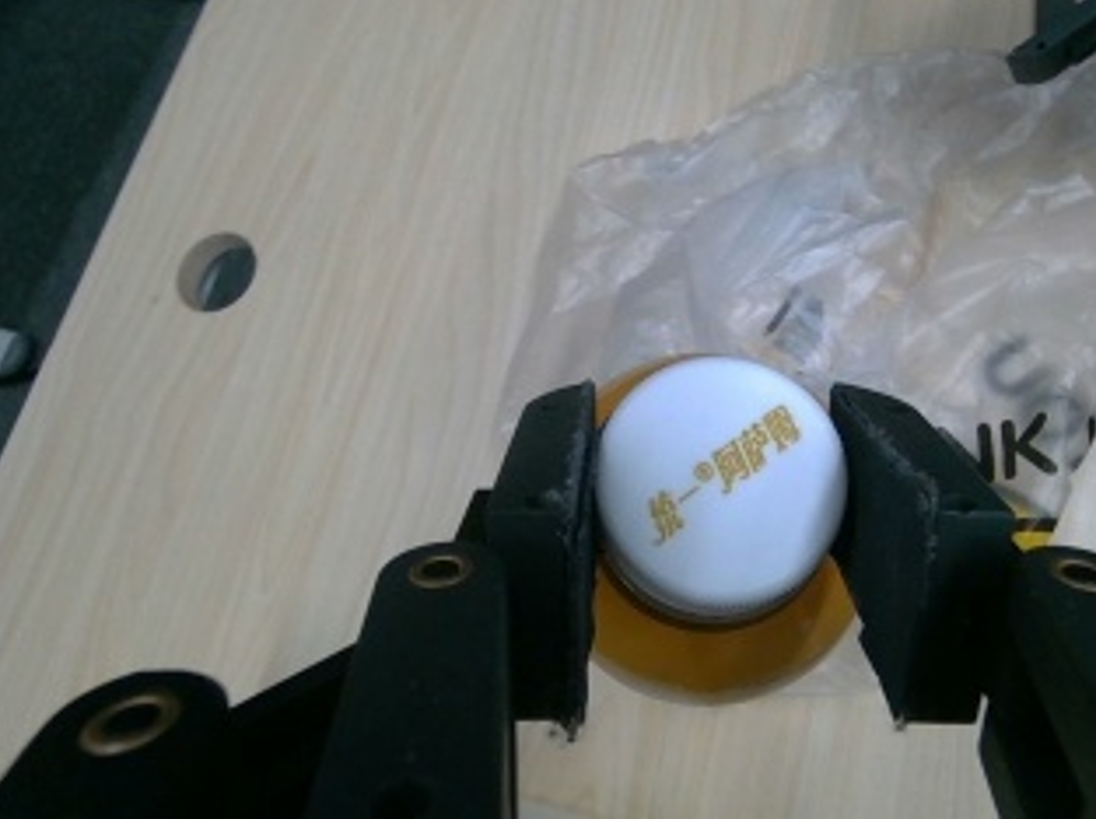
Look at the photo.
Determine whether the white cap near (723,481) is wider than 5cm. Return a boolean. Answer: False
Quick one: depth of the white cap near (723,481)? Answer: 87mm
